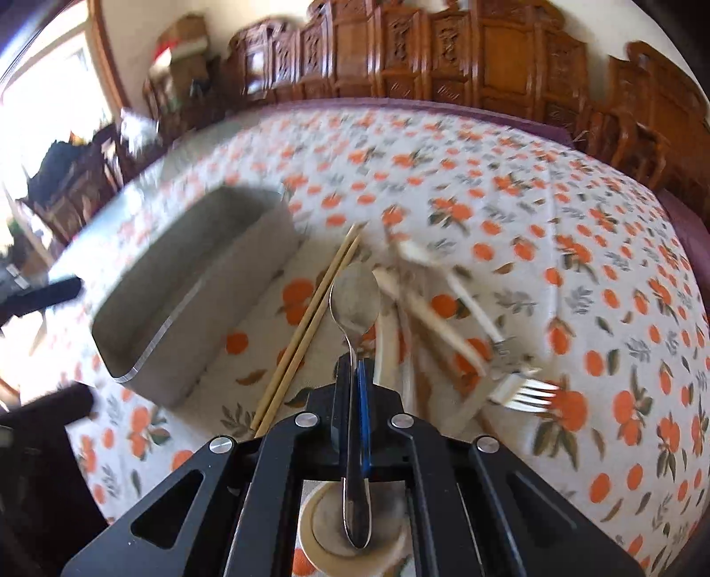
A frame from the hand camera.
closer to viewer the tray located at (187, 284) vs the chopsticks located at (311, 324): The chopsticks
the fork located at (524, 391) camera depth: 5.4 in
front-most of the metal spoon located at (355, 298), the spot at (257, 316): The metal spoon located at (355, 298)
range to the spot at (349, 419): 3.3 in
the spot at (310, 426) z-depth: 2.9 in
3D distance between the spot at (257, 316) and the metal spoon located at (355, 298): 3.9 in
